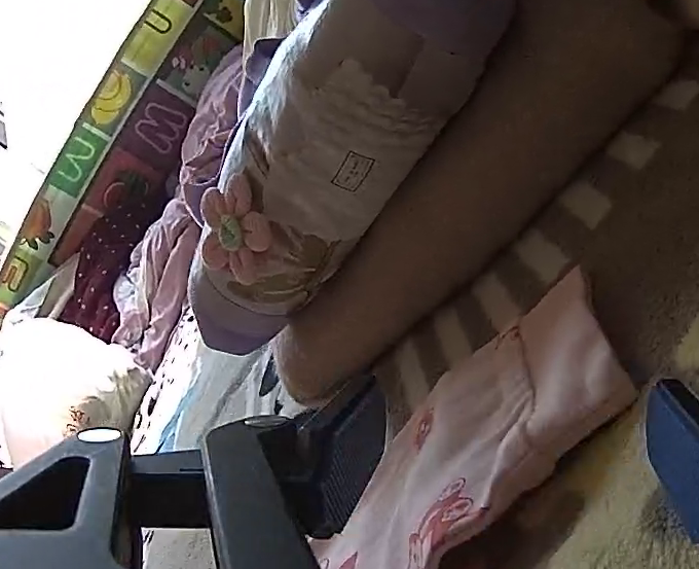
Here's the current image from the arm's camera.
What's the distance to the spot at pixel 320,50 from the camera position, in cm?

About 23.2 centimetres.

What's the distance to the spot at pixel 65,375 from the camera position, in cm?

About 121.5 centimetres.

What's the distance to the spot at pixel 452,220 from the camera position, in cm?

About 25.9 centimetres.

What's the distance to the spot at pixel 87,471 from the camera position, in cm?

About 8.5 centimetres.

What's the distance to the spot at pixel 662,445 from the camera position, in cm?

About 11.0 centimetres.

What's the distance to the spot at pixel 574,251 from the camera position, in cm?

About 21.5 centimetres.

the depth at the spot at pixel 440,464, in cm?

21.4 centimetres or so.

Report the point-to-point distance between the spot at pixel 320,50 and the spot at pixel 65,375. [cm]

Roughly 111.3 centimetres in a straight line.

